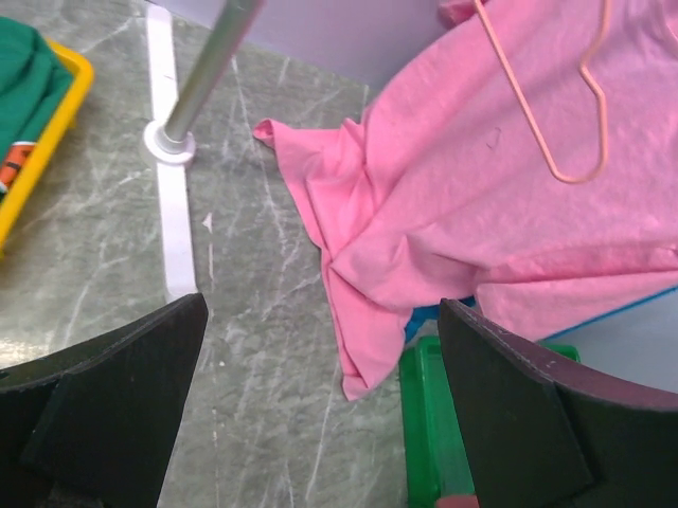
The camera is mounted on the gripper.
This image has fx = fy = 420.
camera range to the surface at 438,358 = 579 mm.
the surface at 271,388 distance to camera = 463 mm.
nearer of the surface at 620,95 and the surface at 168,177 = The surface at 620,95.
the surface at 553,279 depth from viewpoint = 370 mm.
camera-to-surface at 488,248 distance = 418 mm.
camera range to the surface at 639,146 = 342 mm.
